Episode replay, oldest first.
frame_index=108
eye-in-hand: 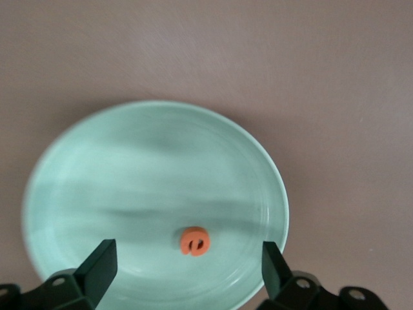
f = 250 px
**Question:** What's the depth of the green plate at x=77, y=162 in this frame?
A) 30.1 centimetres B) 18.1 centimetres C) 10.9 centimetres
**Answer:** B

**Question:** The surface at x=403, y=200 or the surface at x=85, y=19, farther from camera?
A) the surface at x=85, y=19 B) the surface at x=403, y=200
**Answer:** B

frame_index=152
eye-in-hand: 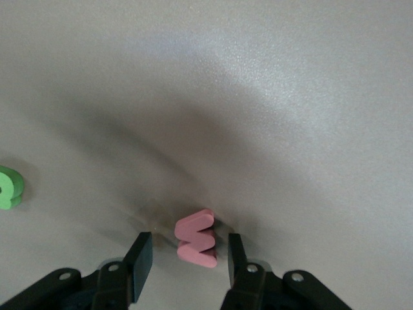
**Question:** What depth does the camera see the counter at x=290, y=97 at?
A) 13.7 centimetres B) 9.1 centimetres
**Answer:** A

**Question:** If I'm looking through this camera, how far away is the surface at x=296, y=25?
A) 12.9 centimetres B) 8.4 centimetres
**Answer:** A

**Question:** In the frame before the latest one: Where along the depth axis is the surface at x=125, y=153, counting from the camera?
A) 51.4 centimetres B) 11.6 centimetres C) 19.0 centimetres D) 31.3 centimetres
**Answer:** C

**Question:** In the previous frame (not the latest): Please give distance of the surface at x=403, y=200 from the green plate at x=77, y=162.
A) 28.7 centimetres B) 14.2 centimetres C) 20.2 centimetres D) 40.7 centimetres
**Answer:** A

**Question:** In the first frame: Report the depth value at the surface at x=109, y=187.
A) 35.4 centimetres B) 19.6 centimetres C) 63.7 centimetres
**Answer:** B

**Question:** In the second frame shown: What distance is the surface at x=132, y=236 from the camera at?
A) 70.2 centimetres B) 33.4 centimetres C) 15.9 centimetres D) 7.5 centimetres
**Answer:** C

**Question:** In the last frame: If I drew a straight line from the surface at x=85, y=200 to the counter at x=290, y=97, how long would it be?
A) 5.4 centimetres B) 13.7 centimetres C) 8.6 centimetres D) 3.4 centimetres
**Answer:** B

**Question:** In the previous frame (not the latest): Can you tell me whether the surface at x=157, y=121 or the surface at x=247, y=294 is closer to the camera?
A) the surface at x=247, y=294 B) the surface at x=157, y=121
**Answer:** B

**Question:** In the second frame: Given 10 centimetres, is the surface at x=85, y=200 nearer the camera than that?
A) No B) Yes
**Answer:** A

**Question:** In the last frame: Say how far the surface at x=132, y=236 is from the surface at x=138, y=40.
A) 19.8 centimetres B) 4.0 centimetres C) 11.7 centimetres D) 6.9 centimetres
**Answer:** C

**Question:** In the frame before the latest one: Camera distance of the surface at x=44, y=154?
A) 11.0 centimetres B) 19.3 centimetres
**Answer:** B

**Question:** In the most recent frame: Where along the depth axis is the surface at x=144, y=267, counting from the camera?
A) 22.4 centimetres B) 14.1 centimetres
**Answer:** B

